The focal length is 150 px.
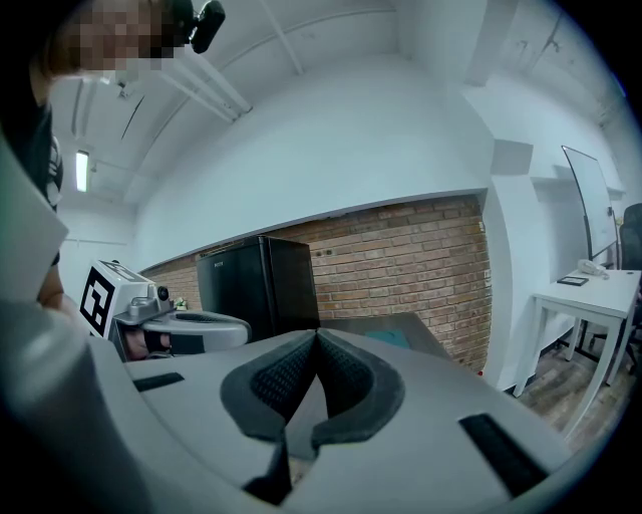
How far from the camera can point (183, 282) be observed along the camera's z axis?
152.6 cm

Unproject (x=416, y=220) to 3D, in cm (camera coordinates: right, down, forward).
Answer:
(60.7, -21.0, 83.1)

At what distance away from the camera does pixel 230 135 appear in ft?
3.868

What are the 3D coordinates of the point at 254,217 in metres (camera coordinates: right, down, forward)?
(-0.463, -0.266, 1.029)

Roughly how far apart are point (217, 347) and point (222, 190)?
144.9cm

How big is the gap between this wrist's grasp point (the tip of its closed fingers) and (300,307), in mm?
529

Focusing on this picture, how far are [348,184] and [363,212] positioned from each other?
20.7 centimetres

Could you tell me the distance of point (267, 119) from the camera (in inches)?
41.26

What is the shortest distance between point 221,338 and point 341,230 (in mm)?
920

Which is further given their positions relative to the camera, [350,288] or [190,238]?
[190,238]

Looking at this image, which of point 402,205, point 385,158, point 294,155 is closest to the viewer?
point 385,158

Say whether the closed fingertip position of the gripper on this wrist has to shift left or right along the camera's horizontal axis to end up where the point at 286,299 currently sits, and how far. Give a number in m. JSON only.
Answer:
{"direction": "left", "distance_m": 0.108}

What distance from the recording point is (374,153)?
0.792 m

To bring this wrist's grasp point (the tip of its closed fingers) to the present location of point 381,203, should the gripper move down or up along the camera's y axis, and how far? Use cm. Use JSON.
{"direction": "up", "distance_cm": 34.4}

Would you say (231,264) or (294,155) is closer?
(231,264)

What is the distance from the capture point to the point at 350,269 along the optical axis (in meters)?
0.944

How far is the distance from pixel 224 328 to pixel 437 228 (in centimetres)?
108.4

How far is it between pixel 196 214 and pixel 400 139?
6.118 feet

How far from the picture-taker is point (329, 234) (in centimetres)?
99.5

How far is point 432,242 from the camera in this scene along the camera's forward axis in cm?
79.5

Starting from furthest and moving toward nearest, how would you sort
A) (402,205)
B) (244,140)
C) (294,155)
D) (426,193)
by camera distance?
(244,140)
(294,155)
(402,205)
(426,193)

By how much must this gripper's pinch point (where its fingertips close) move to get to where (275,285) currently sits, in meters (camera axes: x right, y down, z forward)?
(-0.133, 0.049, 0.369)

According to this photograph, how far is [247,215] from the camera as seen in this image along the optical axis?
105.0 cm

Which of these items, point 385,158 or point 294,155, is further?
point 294,155

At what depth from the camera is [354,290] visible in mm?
930

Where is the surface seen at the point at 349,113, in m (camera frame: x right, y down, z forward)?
(0.222, -1.003, 0.842)

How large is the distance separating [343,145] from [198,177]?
1.556 m
